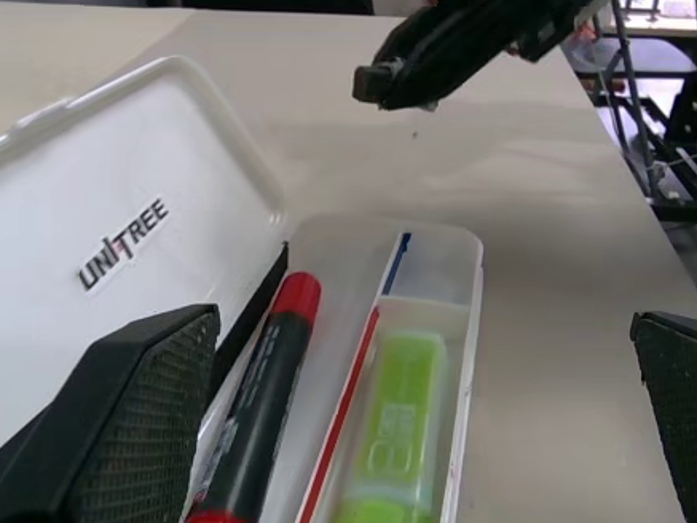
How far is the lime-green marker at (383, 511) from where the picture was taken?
approx. 18.4 cm
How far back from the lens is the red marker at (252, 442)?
approx. 20.1 cm
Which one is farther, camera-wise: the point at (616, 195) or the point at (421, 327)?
the point at (616, 195)
